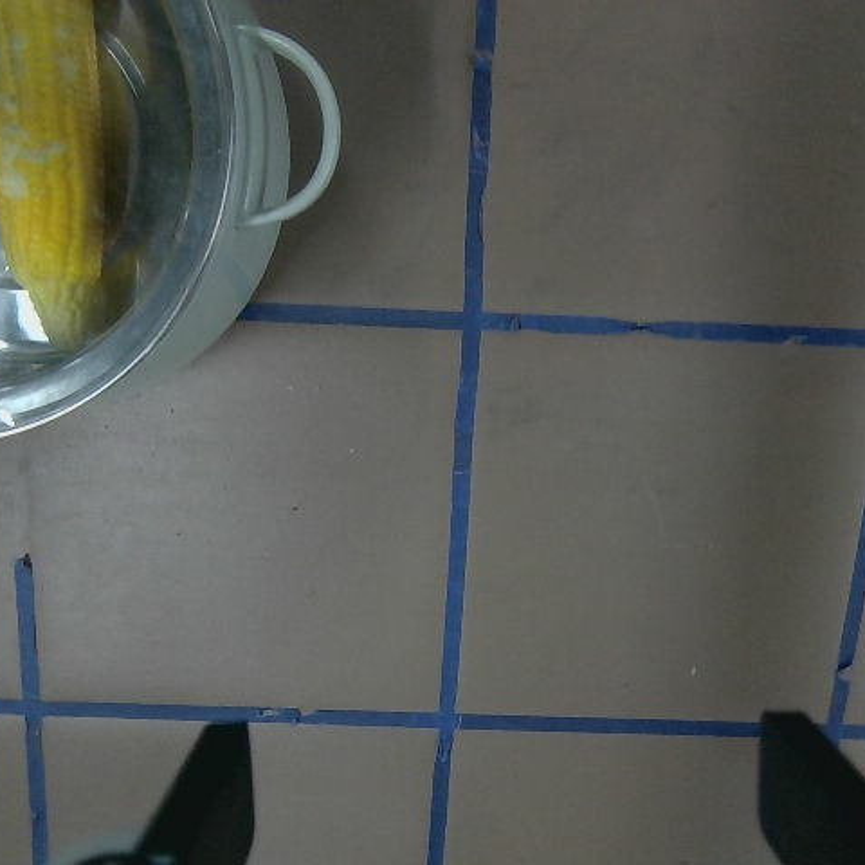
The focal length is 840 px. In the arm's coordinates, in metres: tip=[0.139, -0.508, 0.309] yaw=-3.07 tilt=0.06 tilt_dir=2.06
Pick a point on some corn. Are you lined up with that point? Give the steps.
Corn: pixel (40, 145)
Where the gripper would land: (446, 442)
Offset right in the image ≈ -0.164 m
Offset up in the image ≈ 0.145 m
Image right, in the arm's axes = (cos(yaw), sin(yaw)) = (cos(-3.07), sin(-3.07)) = (-0.997, -0.072)
Image up, in the arm's axes = (-sin(yaw), cos(yaw)) = (0.072, -0.997)
Move = offset right * image right + offset up * image up = -0.164 * (-0.997, -0.072) + 0.145 * (0.072, -0.997) = (0.174, -0.133) m
Target = tip + move = (0.139, -0.508) + (0.174, -0.133) = (0.313, -0.641) m
Length of the move = sqrt(0.174^2 + (-0.133)^2) = 0.219 m
Lined up (within 0.02 m)? 0.219 >= 0.02, so no
